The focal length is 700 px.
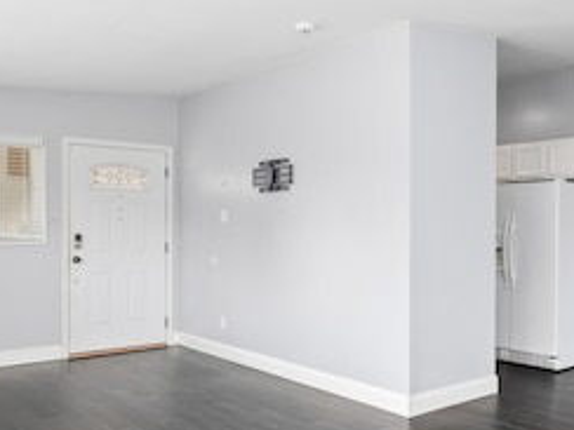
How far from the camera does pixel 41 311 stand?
7.80m

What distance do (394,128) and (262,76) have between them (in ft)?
7.12

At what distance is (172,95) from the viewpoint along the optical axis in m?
8.23

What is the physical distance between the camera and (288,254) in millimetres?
6336

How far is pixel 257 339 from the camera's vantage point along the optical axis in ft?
22.2

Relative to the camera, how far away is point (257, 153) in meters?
6.84

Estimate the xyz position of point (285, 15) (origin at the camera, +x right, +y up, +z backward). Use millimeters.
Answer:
(30, 1330, -4928)

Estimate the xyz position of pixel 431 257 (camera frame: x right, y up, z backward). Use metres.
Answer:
(1.03, -0.30, -4.91)

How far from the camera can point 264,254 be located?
6716 millimetres

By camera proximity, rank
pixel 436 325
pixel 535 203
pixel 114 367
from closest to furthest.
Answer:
1. pixel 436 325
2. pixel 535 203
3. pixel 114 367

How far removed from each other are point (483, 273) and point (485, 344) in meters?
0.56

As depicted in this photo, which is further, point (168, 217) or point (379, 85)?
point (168, 217)

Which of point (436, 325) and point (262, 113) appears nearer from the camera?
point (436, 325)

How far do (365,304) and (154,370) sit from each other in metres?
2.59

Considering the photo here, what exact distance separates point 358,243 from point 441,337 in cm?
96

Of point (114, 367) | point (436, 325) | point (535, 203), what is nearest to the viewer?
point (436, 325)

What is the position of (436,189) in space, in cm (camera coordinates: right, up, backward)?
(107, 19, -495)

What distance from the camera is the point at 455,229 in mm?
5038

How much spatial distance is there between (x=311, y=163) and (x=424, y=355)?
195 centimetres

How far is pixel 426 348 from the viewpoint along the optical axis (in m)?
4.89

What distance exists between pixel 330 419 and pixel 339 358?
0.75 m

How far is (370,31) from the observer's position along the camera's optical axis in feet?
17.1

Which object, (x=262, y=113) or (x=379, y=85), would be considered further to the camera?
(x=262, y=113)
